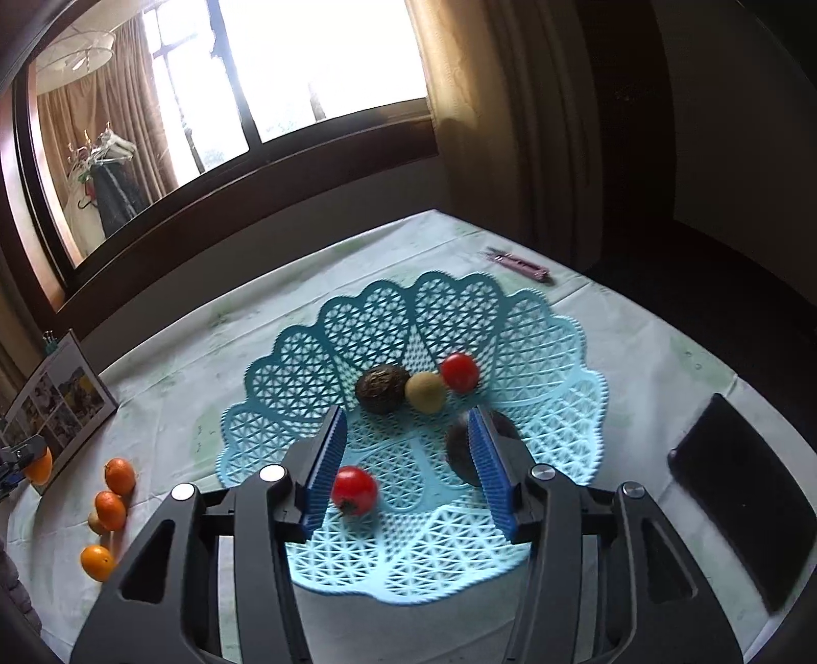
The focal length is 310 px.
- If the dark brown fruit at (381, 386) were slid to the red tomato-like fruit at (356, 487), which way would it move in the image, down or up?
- Down
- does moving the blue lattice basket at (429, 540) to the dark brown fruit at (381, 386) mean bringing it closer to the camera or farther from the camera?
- Farther
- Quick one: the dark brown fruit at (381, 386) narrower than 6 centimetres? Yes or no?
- Yes
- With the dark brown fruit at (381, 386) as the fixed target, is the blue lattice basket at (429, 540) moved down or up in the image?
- Up
